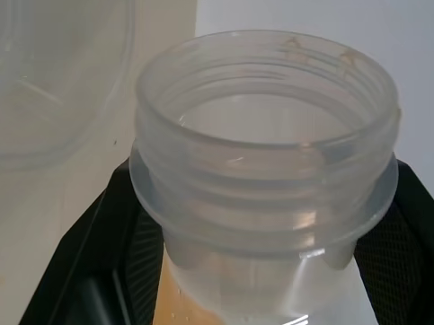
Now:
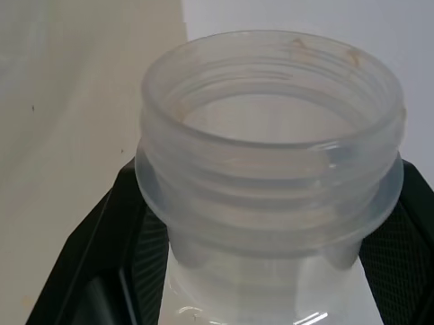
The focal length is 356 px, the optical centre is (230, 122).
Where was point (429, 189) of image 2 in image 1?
on the gripper
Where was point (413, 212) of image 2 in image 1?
on the gripper
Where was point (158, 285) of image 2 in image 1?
on the gripper
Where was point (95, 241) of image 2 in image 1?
on the gripper
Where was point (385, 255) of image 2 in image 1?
on the gripper
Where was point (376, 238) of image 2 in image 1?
on the gripper
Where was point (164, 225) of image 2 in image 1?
on the gripper
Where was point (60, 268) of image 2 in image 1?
on the gripper
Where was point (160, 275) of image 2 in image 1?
on the gripper
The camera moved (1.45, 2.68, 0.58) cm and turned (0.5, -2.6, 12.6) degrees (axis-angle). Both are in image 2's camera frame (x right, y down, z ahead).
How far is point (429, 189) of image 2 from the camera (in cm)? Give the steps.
Match in image 1: it moves with the camera, so can't triangulate
Depth by eye ≈ 6.9 cm
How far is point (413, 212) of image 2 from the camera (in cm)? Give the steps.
Match in image 1: it moves with the camera, so can't triangulate
Depth by eye ≈ 6.4 cm
